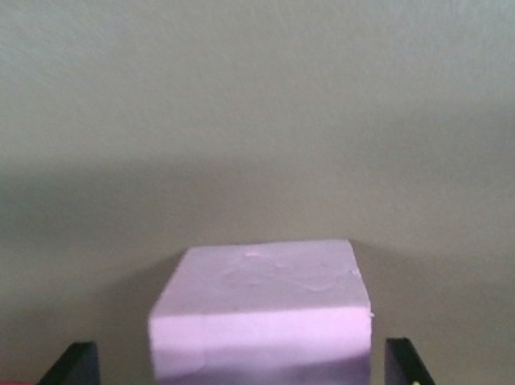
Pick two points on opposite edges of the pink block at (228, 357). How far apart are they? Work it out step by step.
Physical size ≈ 5.8 cm
Opposite edges: (153, 358), (368, 356)
Size in pixels = √((368 − 153)² + (358 − 356)²) = 215 px
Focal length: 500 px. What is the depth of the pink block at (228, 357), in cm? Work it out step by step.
Depth = focal length × physical size ÷ size in pixels = 500 × 5.8 ÷ 215 = 13.5 cm
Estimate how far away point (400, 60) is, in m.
0.187
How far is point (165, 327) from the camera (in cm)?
13.5
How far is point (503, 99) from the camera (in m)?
0.188
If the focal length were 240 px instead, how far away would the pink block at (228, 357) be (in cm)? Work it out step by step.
Depth = focal length × physical size ÷ size in pixels = 240 × 5.8 ÷ 215 = 6.5 cm
